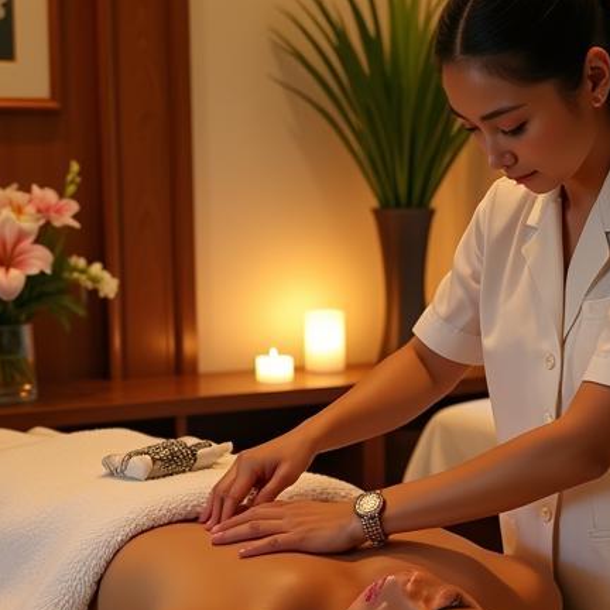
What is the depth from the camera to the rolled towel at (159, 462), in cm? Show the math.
Edges: (102, 470), (232, 446)
Real span across the view ~ 18.4 cm
Span in pixels = sqrt((232 - 102)**2 + (470 - 446)**2) = 132 px
Focal length ~ 1530 px
Depth = focal length * real span / span in pixels = 1530 * 18.4 / 132 = 213.3 cm
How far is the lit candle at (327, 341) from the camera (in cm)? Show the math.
Edges: (324, 308), (324, 373)
Real span across the view ~ 17.7 cm
Span in pixels = 373 - 308 = 65 px
Depth = focal length * real span / span in pixels = 1530 * 17.7 / 65 = 416.6 cm
